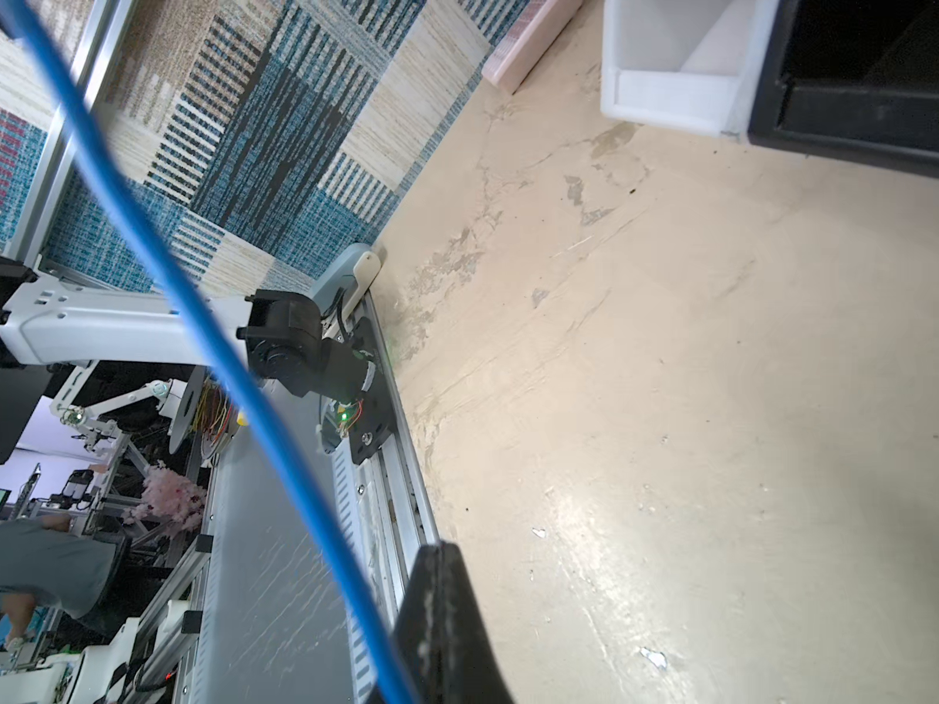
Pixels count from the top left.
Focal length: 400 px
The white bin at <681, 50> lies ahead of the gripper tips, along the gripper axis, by 29.0 cm.
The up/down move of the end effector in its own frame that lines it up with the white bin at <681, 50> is 13.9 cm up.
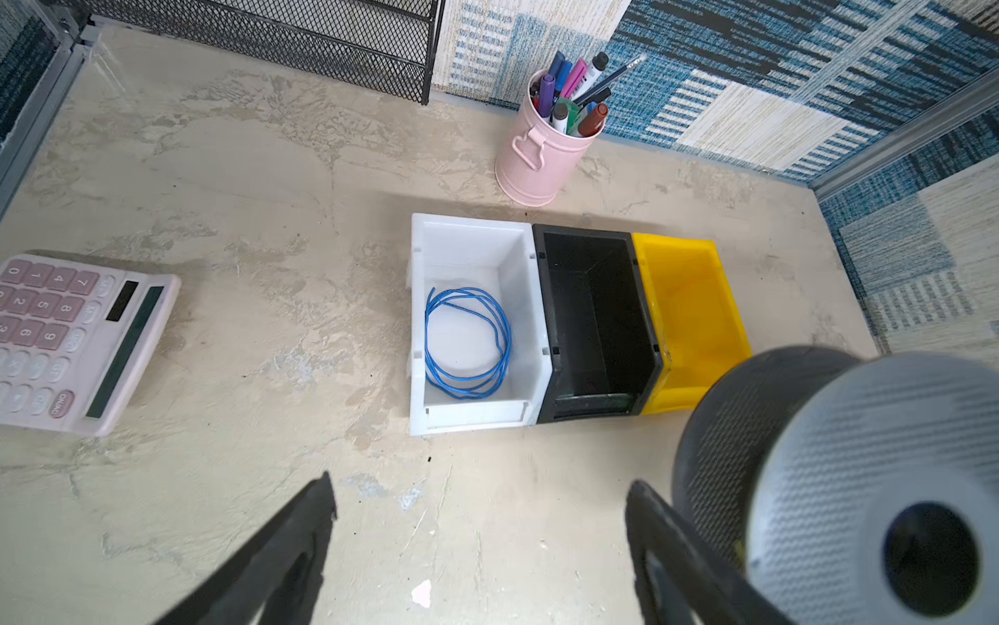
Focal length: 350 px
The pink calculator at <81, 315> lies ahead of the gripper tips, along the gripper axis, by 18.4 cm.
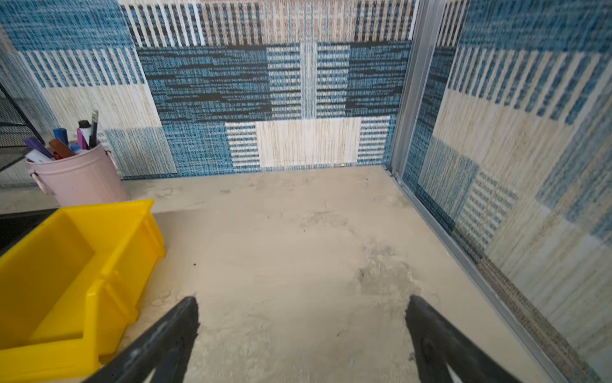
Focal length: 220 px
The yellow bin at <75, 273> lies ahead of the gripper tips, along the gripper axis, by 15.8 cm.
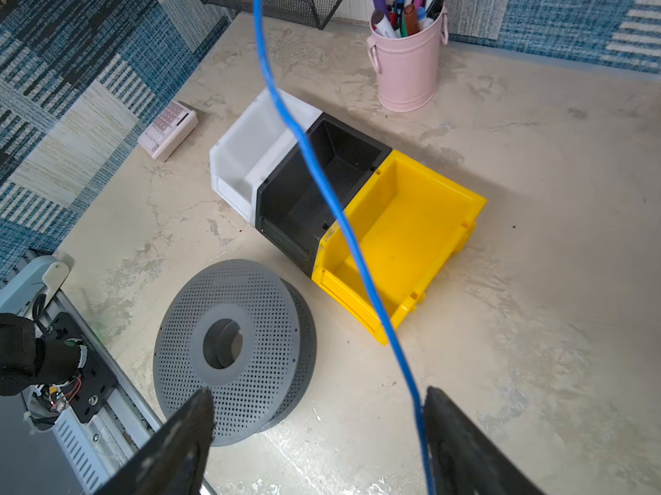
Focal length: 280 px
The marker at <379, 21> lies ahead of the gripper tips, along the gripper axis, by 37.8 cm.
